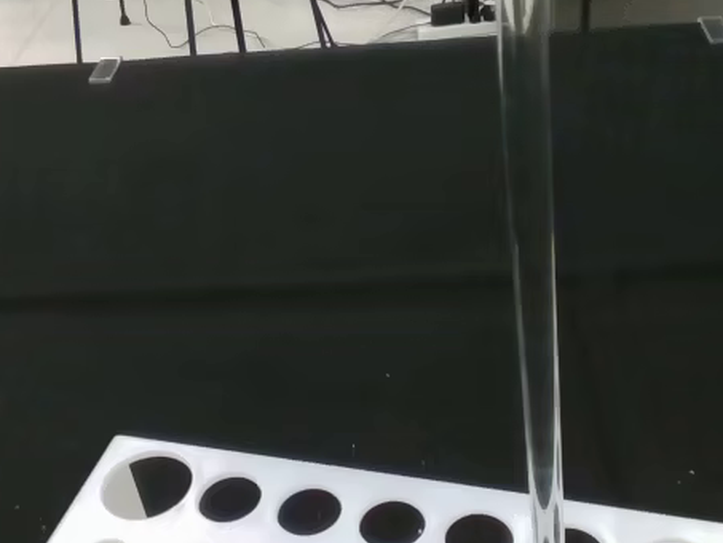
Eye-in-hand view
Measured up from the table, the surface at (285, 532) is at 3.6 in.
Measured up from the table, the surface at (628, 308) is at 0.0 in.
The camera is 13.5 in above the table.
